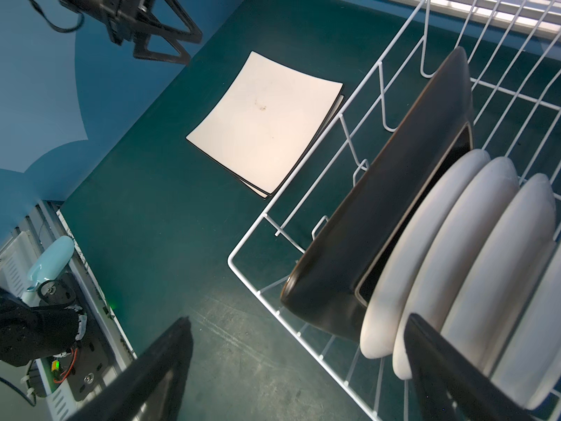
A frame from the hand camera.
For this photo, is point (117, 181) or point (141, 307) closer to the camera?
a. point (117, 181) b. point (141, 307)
b
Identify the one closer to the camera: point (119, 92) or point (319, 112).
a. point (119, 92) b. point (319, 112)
b
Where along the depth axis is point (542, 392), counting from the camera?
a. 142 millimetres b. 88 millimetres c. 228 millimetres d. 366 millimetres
a
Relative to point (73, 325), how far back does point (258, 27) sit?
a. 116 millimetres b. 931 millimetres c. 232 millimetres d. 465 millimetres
a
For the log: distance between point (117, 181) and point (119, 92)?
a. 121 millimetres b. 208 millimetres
b
